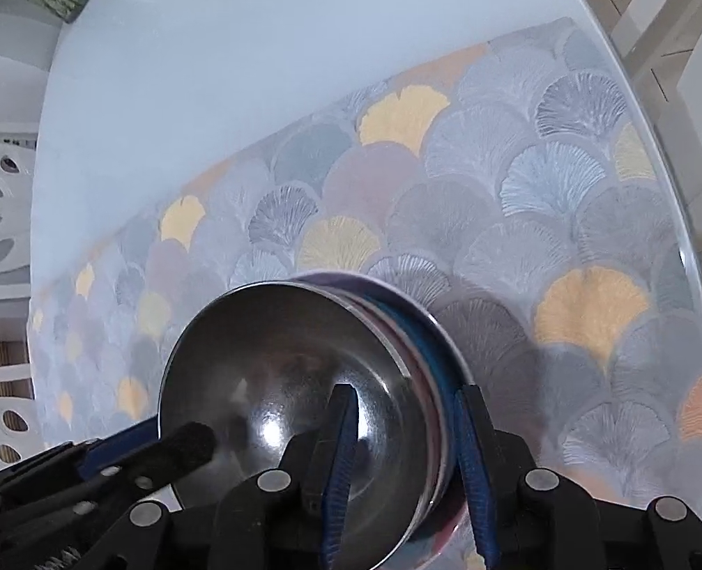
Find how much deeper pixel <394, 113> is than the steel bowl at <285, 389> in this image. approx. 7 cm
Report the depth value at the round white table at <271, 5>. approx. 30 cm
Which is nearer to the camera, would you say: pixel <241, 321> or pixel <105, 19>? pixel <241, 321>
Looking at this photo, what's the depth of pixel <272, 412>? approx. 16 cm
